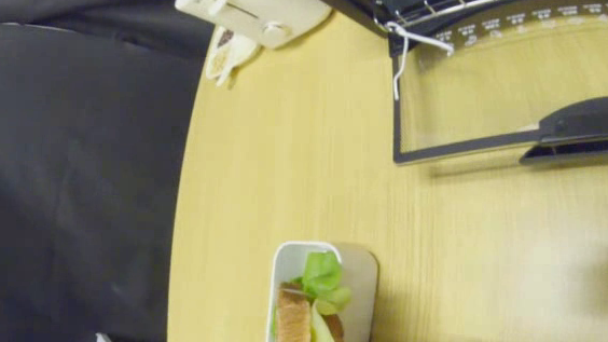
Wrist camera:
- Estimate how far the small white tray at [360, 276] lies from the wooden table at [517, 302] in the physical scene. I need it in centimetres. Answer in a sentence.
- The straight-line distance between the wooden table at [517, 302] and the small white tray at [360, 276] is 11.0 centimeters.
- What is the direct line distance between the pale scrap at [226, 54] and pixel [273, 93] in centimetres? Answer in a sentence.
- The Euclidean distance from the pale scrap at [226, 54] to pixel [273, 93] measures 16.7 centimeters.
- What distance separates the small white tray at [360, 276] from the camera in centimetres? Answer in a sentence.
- Looking through the camera, the small white tray at [360, 276] is about 22.7 centimeters away.
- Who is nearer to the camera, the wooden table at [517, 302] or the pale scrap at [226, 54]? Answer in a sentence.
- Weighing the wooden table at [517, 302] against the pale scrap at [226, 54] for camera distance, the nearer is the wooden table.
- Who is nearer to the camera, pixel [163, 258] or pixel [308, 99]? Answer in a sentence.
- Of pixel [163, 258] and pixel [308, 99], nearest the camera position is pixel [308, 99].
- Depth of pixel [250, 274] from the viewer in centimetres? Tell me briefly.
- The picture puts pixel [250, 274] at a depth of 34.4 centimeters.
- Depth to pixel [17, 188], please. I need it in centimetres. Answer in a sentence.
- In this image, the depth of pixel [17, 188] is roughly 65.8 centimeters.
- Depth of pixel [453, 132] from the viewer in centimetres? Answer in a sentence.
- From the viewpoint of this photo, pixel [453, 132] is 23.3 centimeters away.
